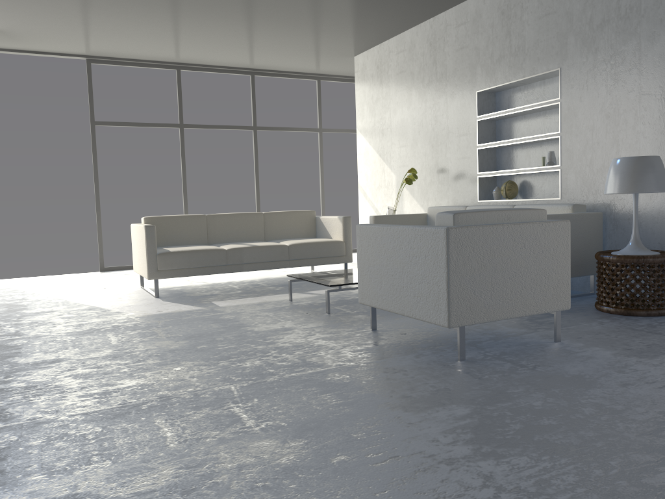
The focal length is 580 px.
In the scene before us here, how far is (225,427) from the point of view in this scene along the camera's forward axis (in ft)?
6.10

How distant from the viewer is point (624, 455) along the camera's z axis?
1569mm

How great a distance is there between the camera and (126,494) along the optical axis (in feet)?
4.74

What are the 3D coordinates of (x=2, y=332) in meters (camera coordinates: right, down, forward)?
(-2.00, 0.50, 3.48)

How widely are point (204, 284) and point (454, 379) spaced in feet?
11.5

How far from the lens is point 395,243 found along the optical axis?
2.81 meters

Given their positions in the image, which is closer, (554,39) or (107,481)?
(107,481)

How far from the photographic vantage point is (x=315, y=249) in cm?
526

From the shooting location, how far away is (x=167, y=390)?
227cm

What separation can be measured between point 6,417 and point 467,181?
14.0 feet

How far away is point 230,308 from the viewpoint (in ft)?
13.3

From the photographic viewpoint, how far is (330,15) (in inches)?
216

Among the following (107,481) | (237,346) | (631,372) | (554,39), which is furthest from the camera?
(554,39)

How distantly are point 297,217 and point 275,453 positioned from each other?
426 centimetres

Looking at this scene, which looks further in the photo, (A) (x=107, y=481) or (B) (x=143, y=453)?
(B) (x=143, y=453)

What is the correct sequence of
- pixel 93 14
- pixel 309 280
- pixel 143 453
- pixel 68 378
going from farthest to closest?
pixel 93 14
pixel 309 280
pixel 68 378
pixel 143 453

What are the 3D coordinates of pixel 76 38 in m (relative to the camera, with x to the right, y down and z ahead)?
(-2.63, -2.17, 5.92)

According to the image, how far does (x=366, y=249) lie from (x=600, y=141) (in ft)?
6.95

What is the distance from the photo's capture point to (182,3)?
5.03m

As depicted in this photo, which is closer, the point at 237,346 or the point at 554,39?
the point at 237,346

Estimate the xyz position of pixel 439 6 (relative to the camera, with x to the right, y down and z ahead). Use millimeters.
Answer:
(991, -2249, 5341)

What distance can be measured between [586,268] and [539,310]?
1513 millimetres

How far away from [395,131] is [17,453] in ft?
17.3
